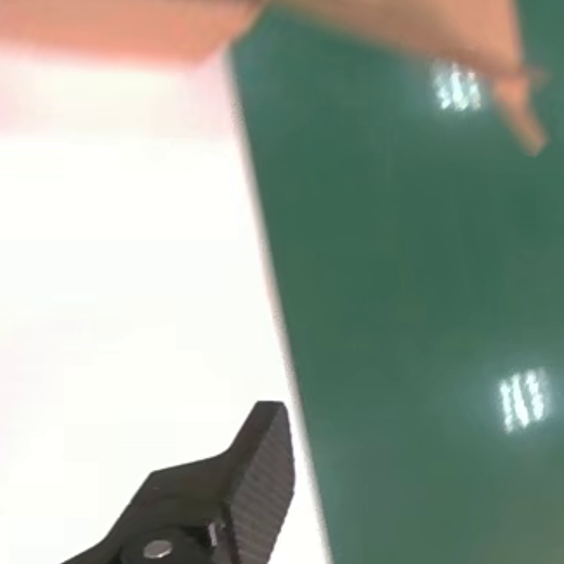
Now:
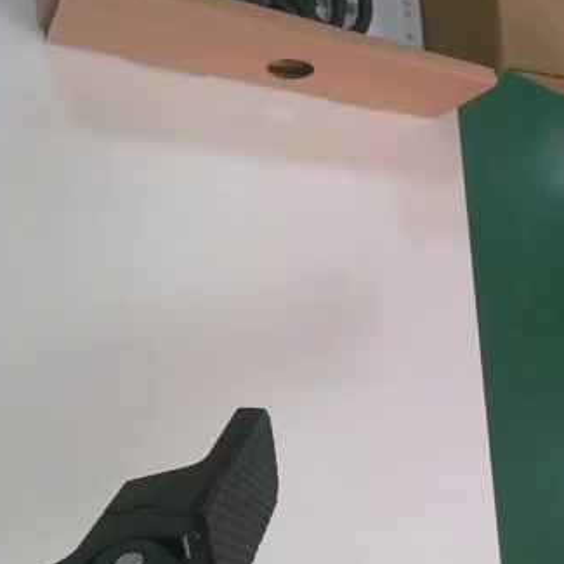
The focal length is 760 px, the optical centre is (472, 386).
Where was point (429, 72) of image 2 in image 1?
[160, 4]
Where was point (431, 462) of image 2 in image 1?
hidden
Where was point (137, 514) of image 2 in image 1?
on the gripper
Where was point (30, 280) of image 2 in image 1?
out of view
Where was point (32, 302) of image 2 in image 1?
out of view
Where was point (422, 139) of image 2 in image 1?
[188, 88]
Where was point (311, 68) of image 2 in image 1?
out of view
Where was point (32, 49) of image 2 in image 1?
out of view
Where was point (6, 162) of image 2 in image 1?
out of view
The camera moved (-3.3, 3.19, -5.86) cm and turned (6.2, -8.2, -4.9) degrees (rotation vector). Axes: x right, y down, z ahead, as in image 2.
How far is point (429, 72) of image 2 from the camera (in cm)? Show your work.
In image 1: (160, 4)
Lens distortion: small
Without the rotation = (160, 4) rotated by (-6.2, 8.2, 4.9) degrees = (319, 97)
Disparity in x = 319 - 429 = -110 px
Pixels from centre = 319 - 472 = -153 px
Depth = (focal length · move right - pixels from centre · move ahead) / disparity = (760 · (-3.3) - (-153) · (-5.86)) / (-110) = (-2508 - 896.58) / (-110) = -3404.58 / (-110) = 31.0 cm
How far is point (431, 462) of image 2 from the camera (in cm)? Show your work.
In image 1: hidden, so can't triangulate
Depth ≈ 36.0 cm
